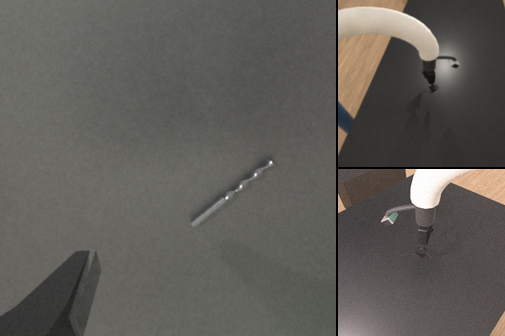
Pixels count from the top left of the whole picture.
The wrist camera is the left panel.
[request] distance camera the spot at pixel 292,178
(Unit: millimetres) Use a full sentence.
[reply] Seen from the camera, the spot at pixel 292,178 lies at a depth of 170 millimetres.
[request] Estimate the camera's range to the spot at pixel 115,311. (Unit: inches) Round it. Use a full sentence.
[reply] The spot at pixel 115,311 has a depth from the camera of 9 inches.
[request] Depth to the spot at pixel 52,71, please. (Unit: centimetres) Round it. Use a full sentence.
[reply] The spot at pixel 52,71 is at a depth of 15 centimetres.
